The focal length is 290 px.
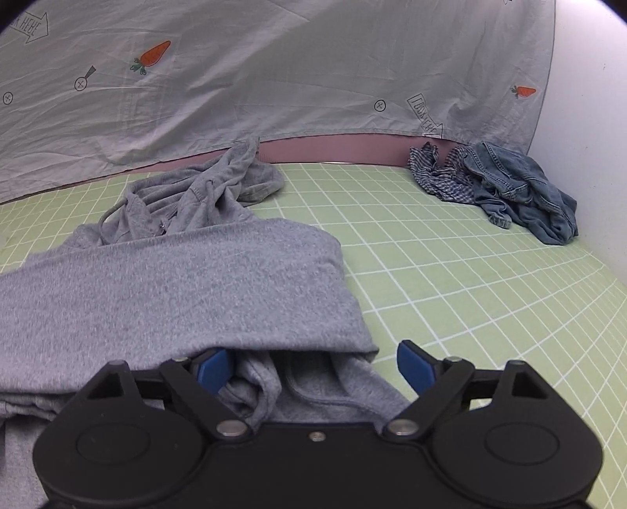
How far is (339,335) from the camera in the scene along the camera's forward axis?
0.150 metres

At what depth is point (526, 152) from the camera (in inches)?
22.85

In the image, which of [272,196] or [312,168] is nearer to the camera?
[272,196]

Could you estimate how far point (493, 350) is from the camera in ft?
0.715

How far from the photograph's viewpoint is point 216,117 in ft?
1.388

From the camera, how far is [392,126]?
0.552 meters

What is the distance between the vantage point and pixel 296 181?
0.438 m

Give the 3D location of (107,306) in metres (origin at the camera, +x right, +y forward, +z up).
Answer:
(-0.140, 0.155, -0.023)

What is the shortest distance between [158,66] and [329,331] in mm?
471

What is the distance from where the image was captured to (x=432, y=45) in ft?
1.420

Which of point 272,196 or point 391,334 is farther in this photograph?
point 272,196

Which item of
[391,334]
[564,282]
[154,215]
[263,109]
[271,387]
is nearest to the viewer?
[271,387]

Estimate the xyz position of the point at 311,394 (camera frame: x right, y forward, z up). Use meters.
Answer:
(-0.004, 0.143, -0.064)

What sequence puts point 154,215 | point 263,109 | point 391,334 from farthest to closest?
point 263,109 > point 154,215 > point 391,334

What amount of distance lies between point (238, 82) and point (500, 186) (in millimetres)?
501

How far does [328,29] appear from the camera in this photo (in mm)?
370

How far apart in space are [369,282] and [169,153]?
0.395 meters

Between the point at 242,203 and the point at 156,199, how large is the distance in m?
0.112

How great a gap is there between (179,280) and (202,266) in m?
0.020

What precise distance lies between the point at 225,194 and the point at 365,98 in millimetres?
387

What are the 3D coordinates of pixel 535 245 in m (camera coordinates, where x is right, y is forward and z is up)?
(0.376, 0.409, 0.046)

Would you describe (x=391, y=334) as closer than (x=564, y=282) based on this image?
Yes

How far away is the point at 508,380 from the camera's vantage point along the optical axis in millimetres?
70
